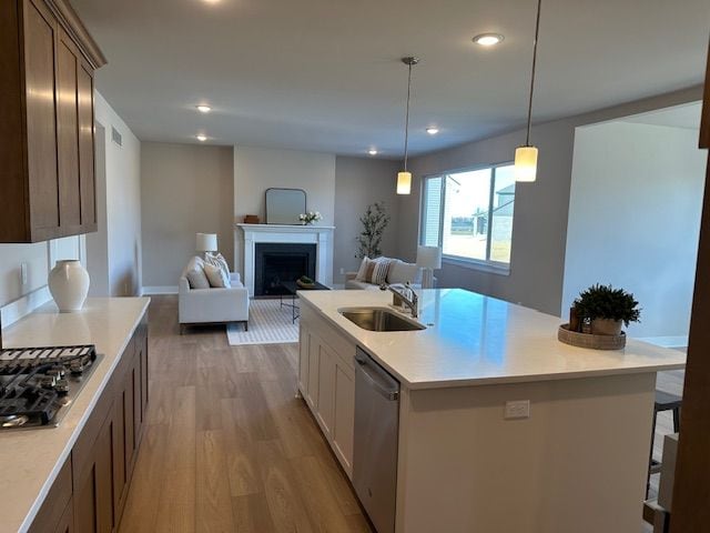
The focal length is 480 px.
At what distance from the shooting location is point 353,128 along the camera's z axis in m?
6.20

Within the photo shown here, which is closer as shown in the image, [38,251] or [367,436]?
[367,436]

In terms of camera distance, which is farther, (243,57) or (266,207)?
(266,207)

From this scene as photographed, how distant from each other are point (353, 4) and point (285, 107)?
8.42 ft

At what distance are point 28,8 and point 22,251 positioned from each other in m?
1.41

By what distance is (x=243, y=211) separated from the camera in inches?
326

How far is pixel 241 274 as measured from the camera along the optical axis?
8.31 metres

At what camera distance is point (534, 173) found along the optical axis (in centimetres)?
268

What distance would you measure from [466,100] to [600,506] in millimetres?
3703

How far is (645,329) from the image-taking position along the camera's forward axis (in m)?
5.73

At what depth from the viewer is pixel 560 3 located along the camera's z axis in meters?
2.54

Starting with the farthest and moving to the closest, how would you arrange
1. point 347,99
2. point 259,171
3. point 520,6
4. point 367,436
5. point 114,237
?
1. point 259,171
2. point 114,237
3. point 347,99
4. point 520,6
5. point 367,436

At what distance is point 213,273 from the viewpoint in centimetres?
580

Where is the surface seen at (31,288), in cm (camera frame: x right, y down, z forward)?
(-190, 13, 279)

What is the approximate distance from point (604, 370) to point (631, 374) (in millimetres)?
188

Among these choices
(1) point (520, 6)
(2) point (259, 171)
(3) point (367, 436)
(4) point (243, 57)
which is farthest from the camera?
(2) point (259, 171)

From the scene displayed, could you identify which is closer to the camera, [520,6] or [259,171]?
[520,6]

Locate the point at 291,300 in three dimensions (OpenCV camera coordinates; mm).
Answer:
(-1102, 584, 8227)

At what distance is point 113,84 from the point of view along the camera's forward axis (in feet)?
14.3

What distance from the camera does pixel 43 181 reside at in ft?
6.22

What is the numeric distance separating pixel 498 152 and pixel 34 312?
5617 millimetres

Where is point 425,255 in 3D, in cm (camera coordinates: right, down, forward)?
(104, -16, 706)

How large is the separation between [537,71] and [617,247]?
2736 millimetres
